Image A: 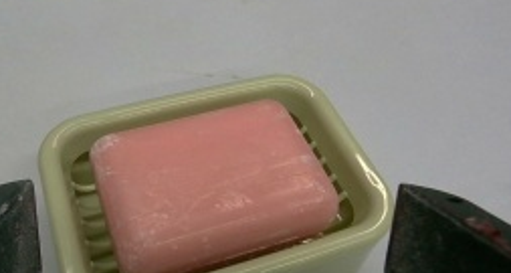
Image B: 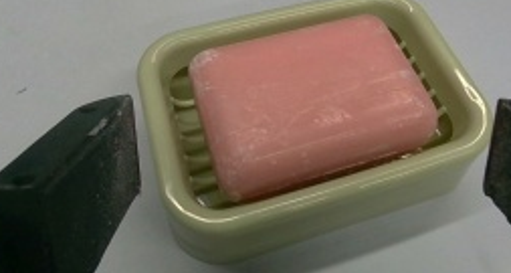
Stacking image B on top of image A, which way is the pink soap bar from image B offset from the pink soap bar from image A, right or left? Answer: right
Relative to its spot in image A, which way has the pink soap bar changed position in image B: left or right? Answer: right
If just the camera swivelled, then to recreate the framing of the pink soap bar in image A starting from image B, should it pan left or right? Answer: right
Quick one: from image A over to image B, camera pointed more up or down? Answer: down
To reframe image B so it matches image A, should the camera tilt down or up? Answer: up
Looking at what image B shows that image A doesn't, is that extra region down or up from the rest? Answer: down
